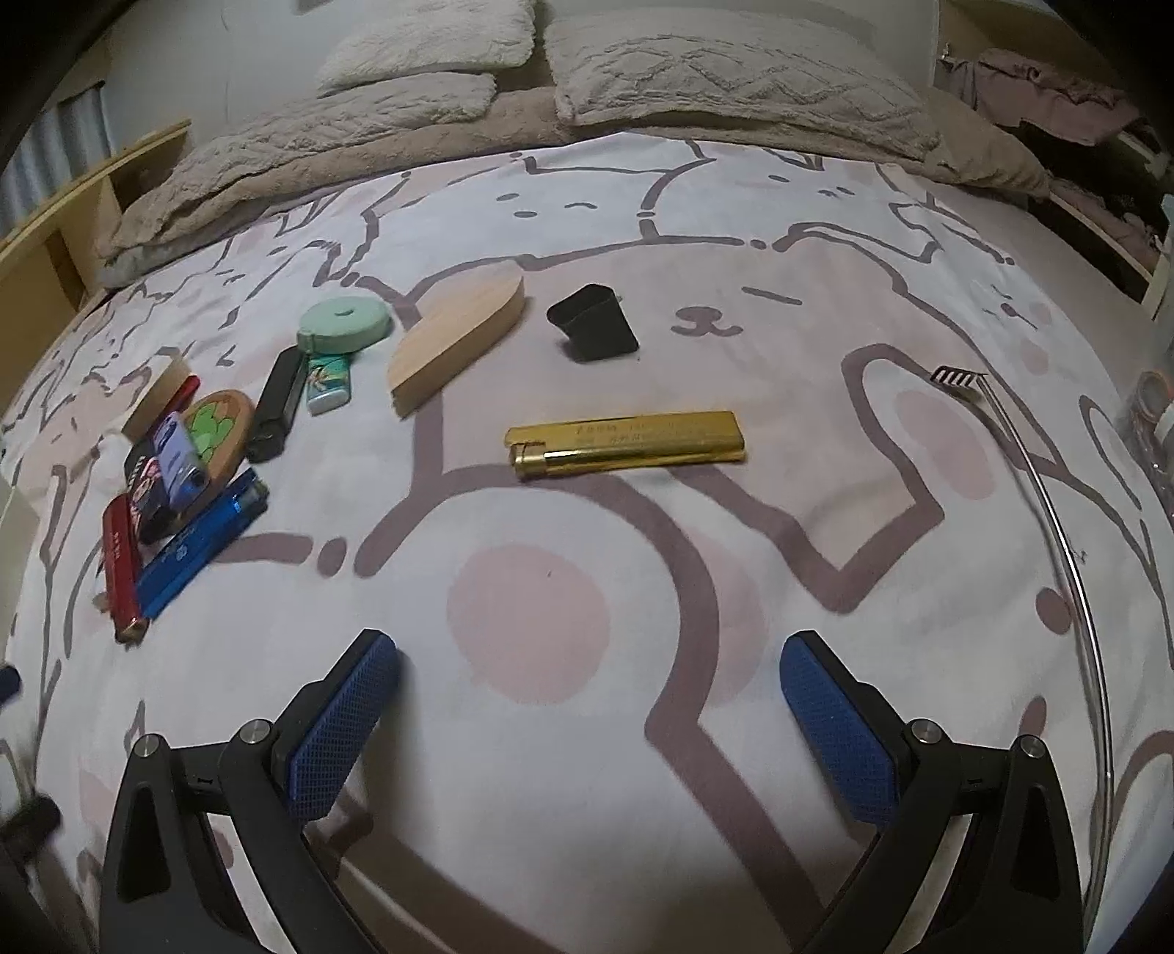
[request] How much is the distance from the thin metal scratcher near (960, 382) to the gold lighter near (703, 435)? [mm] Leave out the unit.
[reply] 152
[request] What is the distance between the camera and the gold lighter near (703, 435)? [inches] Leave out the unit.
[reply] 5.6
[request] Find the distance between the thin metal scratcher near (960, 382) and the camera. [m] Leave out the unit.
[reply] 0.162
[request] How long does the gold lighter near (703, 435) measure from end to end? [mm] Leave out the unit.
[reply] 76
